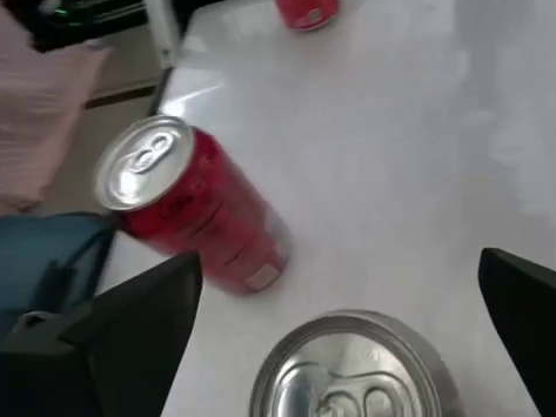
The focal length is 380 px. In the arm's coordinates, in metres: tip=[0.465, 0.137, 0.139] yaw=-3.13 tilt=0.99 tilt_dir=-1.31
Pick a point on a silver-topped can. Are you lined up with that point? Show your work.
Silver-topped can: at (352, 368)
Where the gripper would land if lowered straight down: (408, 364)
Offset right in the picture ≈ -0.002 m
Offset up in the picture ≈ -0.024 m
Picture right, in the arm's axes = (cos(yaw), sin(yaw)) = (cos(-3.13), sin(-3.13)) = (-1.000, -0.012)
Picture up, in the arm's axes = (-sin(yaw), cos(yaw)) = (0.012, -1.000)
Move = offset right × picture right + offset up × picture up = -0.002 × (-1.000, -0.012) + (-0.024) × (0.012, -1.000) = (0.002, 0.024) m
Target = tip + move = (0.465, 0.137) + (0.002, 0.024) = (0.467, 0.161) m
Length of the move = √(0.002² + 0.024²) = 0.024 m
Lined up (within 0.02 m)? 0.024 ≥ 0.02, so no
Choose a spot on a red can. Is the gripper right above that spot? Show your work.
Red can: at (182, 195)
Where the gripper would land if lowered straight down: (408, 364)
Offset right in the picture ≈ -0.073 m
Offset up in the picture ≈ 0.052 m
Picture right, in the arm's axes = (cos(yaw), sin(yaw)) = (cos(-3.13), sin(-3.13)) = (-1.000, -0.012)
Picture up, in the arm's axes = (-sin(yaw), cos(yaw)) = (0.012, -1.000)
Move = offset right × picture right + offset up × picture up = -0.073 × (-1.000, -0.012) + 0.052 × (0.012, -1.000) = (0.074, -0.051) m
Target = tip + move = (0.465, 0.137) + (0.074, -0.051) = (0.539, 0.086) m
Length of the move = √(0.074² + (-0.051)²) = 0.090 m
Lined up (within 0.02 m)? 0.090 ≥ 0.02, so no
